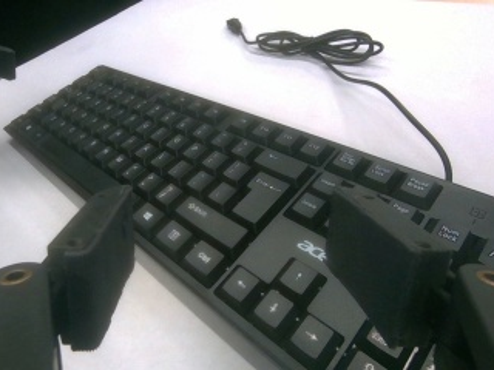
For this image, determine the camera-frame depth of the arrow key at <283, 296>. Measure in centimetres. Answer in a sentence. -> The range from the camera to the arrow key at <283, 296> is 15.1 centimetres.
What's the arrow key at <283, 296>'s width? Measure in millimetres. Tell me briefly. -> Width-wise, the arrow key at <283, 296> comes in at 12 millimetres.
